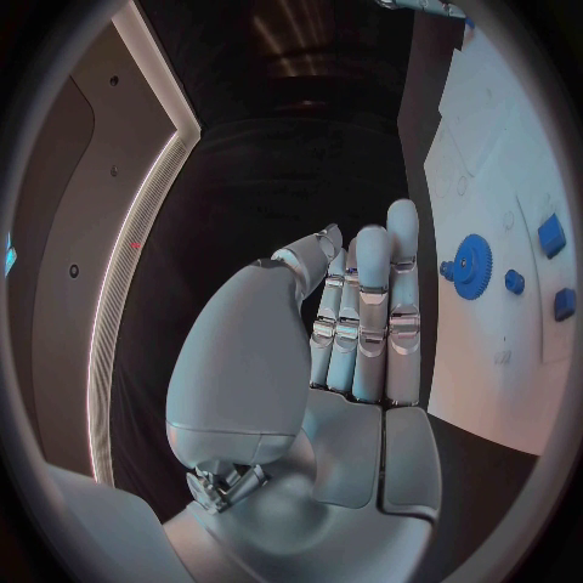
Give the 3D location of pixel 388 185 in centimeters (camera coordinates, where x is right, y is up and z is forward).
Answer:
(45.6, 41.6, 66.5)

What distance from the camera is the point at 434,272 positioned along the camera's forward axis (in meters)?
0.23

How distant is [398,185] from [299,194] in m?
0.50

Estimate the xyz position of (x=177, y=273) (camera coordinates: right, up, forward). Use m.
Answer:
(-0.721, 0.093, 0.888)

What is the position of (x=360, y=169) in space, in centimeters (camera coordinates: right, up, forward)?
(33.5, 49.8, 71.3)

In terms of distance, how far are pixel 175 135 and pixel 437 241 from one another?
203.8 centimetres

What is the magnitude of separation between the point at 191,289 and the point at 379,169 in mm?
1132

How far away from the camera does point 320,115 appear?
83.4 centimetres

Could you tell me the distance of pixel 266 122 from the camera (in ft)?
3.10

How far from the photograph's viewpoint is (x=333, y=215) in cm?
70.5

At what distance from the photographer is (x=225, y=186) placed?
0.91m

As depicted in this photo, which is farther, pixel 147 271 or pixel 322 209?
pixel 147 271

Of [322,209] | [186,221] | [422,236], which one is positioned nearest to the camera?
[422,236]

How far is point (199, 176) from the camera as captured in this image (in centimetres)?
102.6

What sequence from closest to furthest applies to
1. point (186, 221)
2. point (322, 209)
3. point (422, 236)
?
point (422, 236) < point (322, 209) < point (186, 221)

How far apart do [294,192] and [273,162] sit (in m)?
0.25

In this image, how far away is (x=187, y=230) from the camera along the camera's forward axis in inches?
36.98

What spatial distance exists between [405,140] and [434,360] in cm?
52.4

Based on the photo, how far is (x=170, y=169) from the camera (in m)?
1.16

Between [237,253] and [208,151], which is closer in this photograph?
[237,253]

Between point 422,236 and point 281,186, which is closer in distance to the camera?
point 422,236

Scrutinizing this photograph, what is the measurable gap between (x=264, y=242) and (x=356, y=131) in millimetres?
756

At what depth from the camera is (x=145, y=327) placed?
2.922 feet
